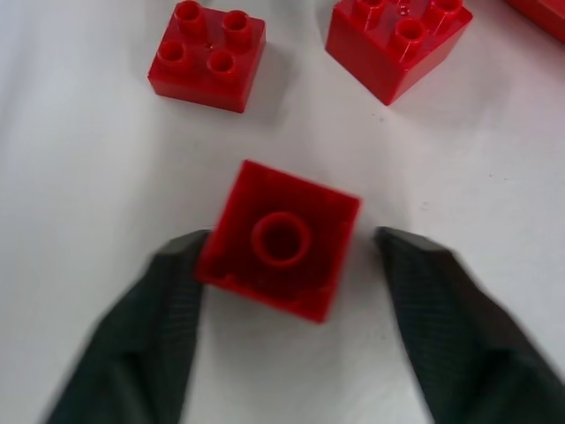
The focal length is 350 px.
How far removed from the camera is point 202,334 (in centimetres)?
9.7

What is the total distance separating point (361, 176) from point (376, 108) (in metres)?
0.027

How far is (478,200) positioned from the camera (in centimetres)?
11.3

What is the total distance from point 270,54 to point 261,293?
0.294 feet

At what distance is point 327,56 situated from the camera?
0.422 feet

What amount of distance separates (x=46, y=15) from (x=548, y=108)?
0.192 metres

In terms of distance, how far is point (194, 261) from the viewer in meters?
0.082

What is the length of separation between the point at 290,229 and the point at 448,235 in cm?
5.2

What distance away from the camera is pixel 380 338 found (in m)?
0.098

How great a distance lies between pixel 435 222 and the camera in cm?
11.0

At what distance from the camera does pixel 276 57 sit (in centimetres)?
12.9

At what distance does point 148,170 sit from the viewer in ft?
0.389

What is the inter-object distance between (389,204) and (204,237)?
59mm

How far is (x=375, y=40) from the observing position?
107mm

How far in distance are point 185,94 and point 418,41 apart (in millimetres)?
76

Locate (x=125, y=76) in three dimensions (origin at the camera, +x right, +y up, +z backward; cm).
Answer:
(-5.6, 5.0, -12.9)

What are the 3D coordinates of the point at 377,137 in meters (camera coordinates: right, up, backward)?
(0.034, 0.025, -0.119)

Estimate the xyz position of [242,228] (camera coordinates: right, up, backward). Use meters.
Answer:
(-0.010, -0.005, -0.095)
